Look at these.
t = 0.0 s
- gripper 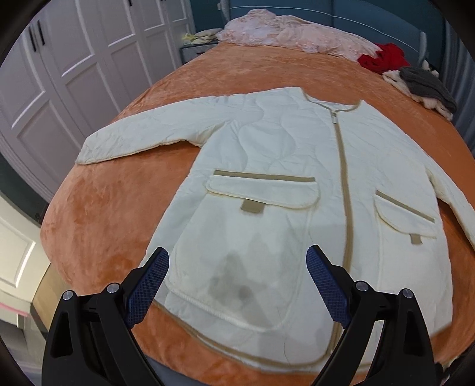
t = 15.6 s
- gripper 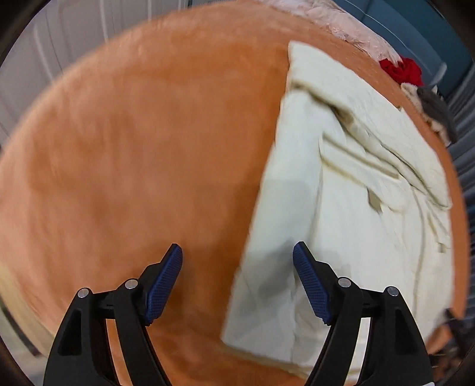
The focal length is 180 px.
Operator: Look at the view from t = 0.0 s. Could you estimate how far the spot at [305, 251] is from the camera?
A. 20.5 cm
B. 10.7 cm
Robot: A. 20.5 cm
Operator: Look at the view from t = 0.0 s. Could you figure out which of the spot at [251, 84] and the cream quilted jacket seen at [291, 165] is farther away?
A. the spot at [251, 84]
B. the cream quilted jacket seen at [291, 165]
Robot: A. the spot at [251, 84]
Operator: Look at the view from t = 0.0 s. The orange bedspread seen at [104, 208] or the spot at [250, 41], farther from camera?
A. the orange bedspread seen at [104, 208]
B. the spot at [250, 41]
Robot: B. the spot at [250, 41]
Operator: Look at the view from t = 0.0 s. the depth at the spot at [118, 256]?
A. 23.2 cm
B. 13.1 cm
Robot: A. 23.2 cm
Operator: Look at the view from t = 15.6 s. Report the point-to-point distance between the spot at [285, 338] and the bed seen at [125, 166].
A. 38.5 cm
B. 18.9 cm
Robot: B. 18.9 cm
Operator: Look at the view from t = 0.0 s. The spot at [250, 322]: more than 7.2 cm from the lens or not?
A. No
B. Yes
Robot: B. Yes
